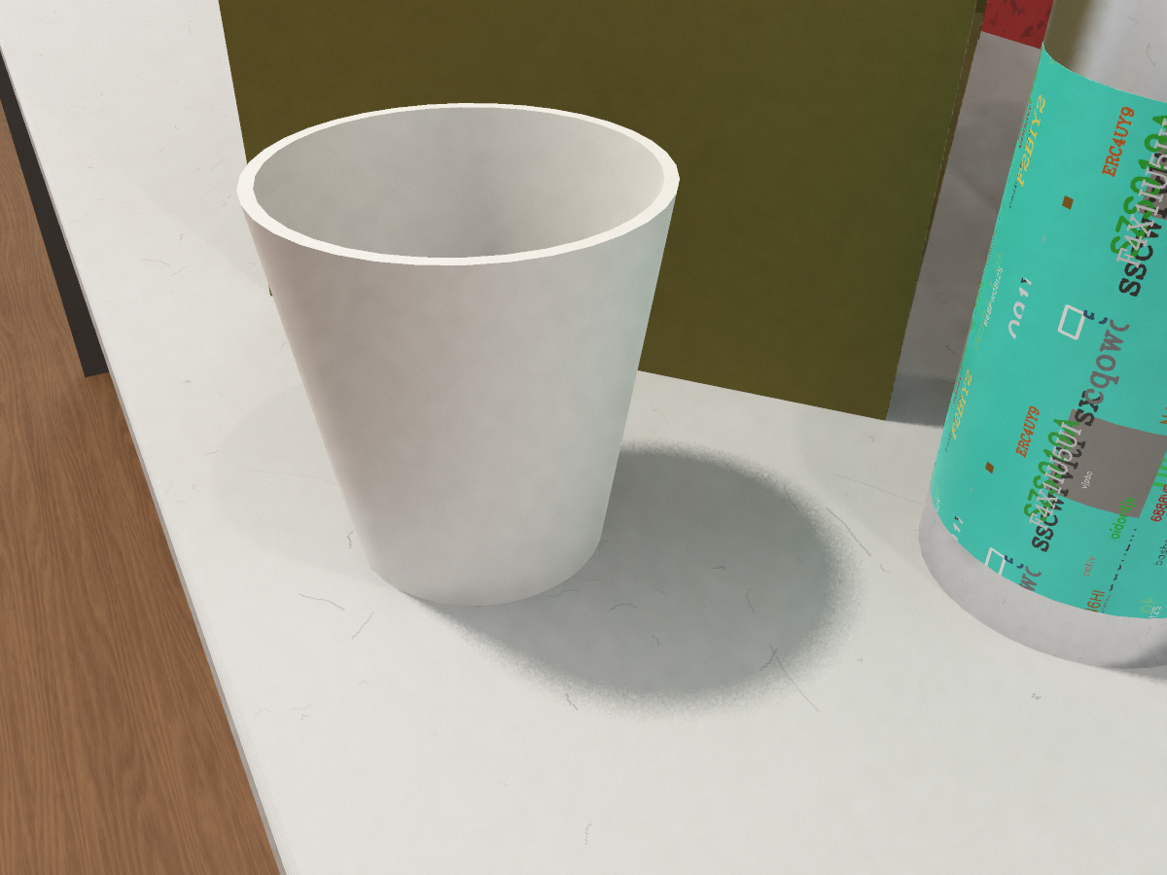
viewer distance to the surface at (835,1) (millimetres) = 246
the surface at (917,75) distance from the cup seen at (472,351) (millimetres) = 137
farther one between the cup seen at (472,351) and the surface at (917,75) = surface at (917,75)
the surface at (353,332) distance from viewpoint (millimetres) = 188
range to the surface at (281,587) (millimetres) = 241
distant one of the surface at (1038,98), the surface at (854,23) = surface at (854,23)
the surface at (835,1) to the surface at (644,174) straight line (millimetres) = 69
